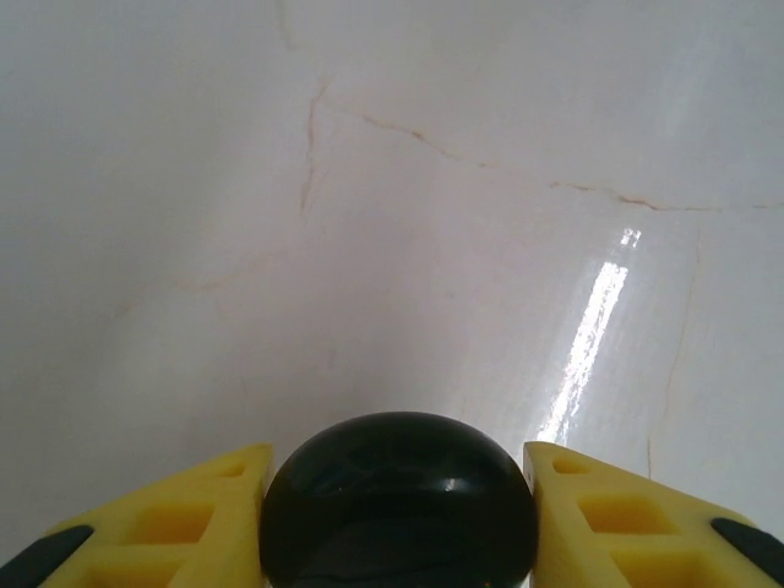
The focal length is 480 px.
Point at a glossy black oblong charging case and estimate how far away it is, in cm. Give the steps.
Position in the image: (393, 499)
Endpoints: (265, 500), (532, 500)
Apparent size = 532 - 265 = 267 px
True size ≈ 4.3 cm
Depth = focal length × true size / apparent size = 480 × 4.3 / 267 = 7.7 cm
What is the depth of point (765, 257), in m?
0.163
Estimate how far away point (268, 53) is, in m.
0.156
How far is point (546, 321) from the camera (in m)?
0.155
